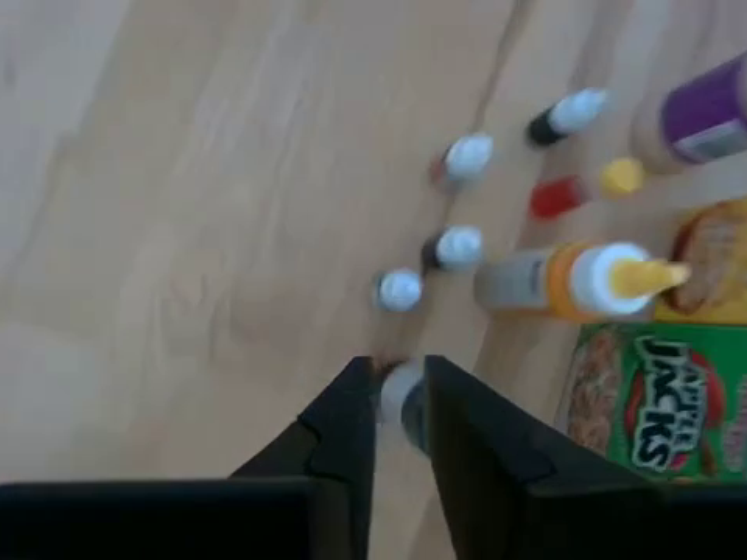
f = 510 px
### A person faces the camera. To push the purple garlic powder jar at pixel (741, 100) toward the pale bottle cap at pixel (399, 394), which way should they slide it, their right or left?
right

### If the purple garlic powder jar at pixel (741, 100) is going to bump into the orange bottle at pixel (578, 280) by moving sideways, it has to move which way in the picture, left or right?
left

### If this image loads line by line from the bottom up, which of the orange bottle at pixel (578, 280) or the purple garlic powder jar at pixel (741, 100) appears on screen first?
the orange bottle

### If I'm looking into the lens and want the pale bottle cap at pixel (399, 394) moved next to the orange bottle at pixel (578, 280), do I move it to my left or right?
left

